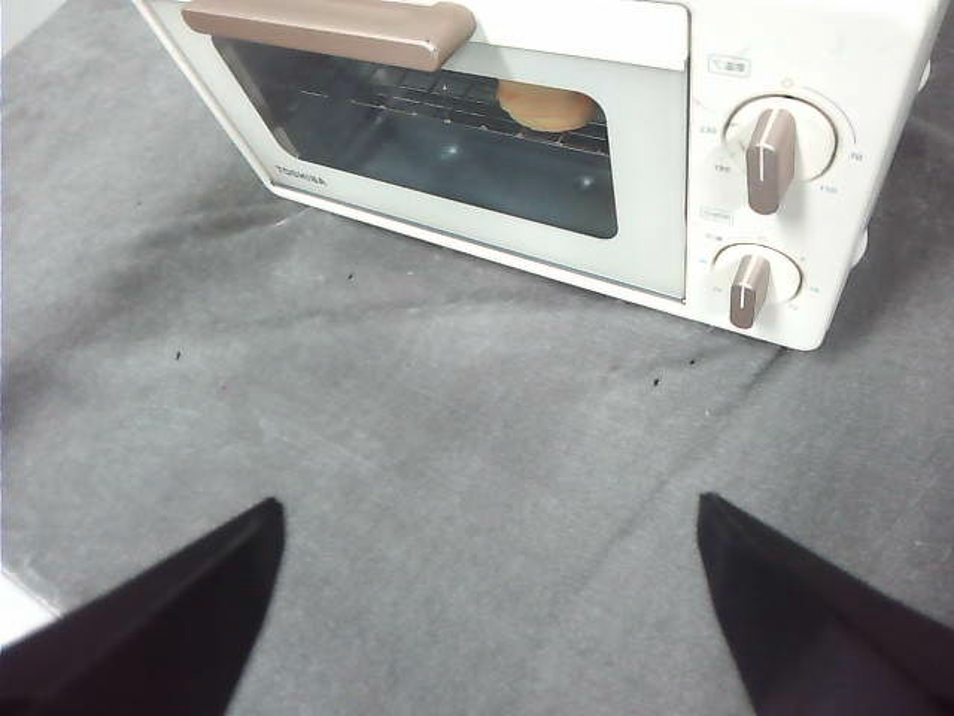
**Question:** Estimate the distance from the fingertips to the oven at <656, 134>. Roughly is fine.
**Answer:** The fingertips are 188 mm from the oven at <656, 134>.

